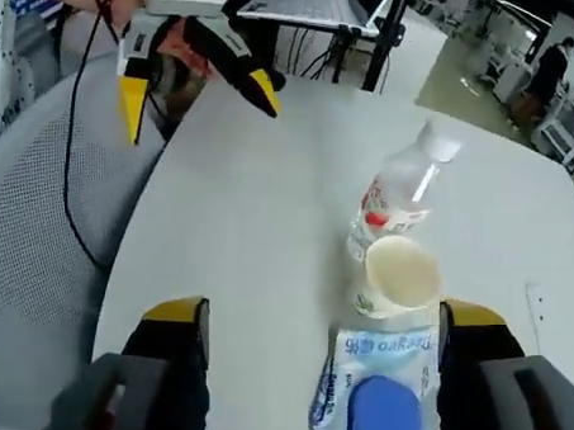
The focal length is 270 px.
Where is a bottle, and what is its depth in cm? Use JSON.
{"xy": [393, 207], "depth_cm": 22.2}
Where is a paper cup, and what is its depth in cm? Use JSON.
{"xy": [399, 280], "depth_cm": 20.8}
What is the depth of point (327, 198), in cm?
35.3
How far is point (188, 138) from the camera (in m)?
0.36
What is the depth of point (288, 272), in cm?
27.5
